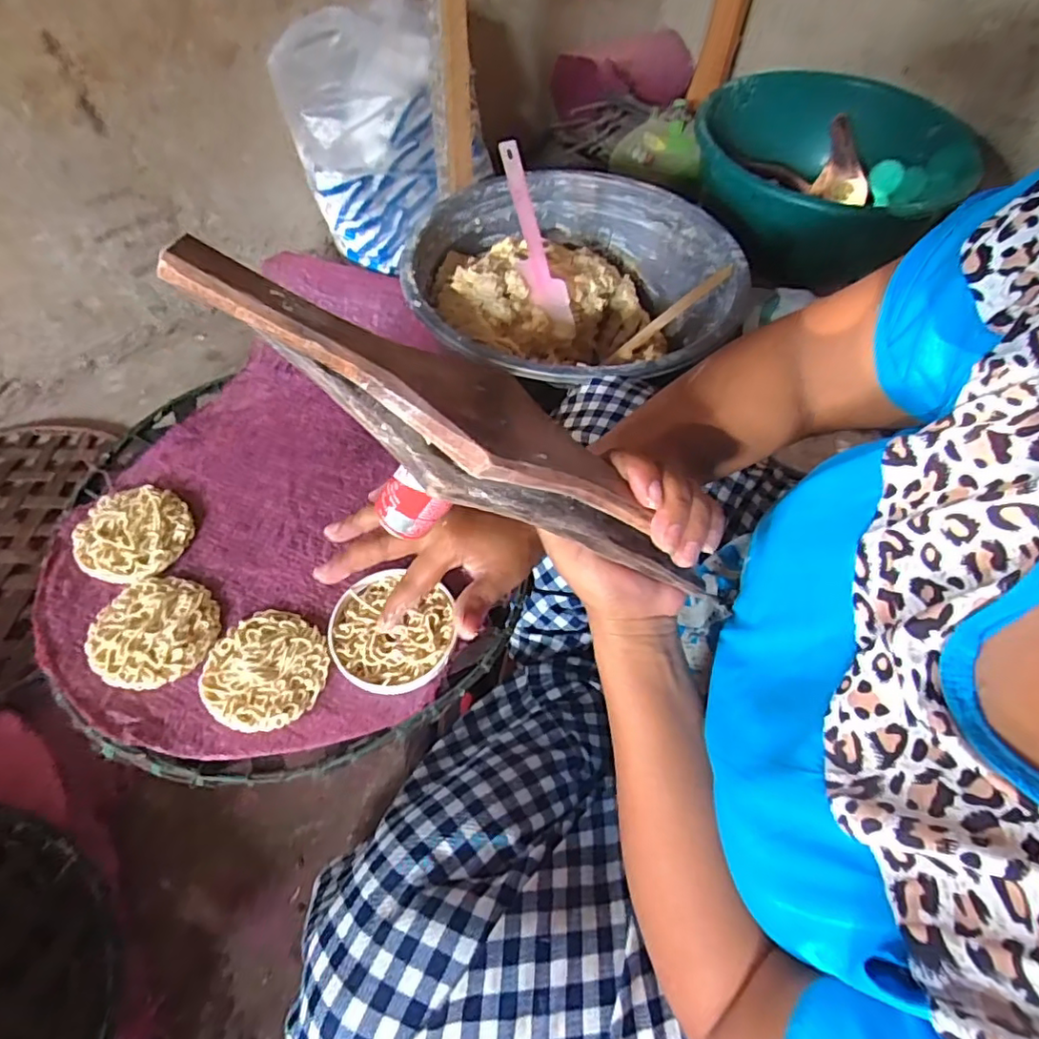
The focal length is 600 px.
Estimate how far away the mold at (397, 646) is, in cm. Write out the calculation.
Edges: (326, 634), (456, 634)
Real size: about 9.0 cm
Size in the image = 456 - 326 = 130 px
Depth = focal length * real size / size in the image = 600 * 9.0 / 130 = 41.5 cm
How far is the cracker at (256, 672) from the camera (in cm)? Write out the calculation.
Edges: (200, 674), (328, 673)
Real size: about 8.6 cm
Size in the image = sqrt((328 - 200)^2 + (674 - 673)^2) = 128 px
Depth = focal length * real size / size in the image = 600 * 8.6 / 128 = 40.3 cm
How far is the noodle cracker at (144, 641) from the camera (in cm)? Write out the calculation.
Edges: (86, 633), (220, 633)
Real size: about 9.2 cm
Size in the image = 220 - 86 = 134 px
Depth = focal length * real size / size in the image = 600 * 9.2 / 134 = 41.2 cm
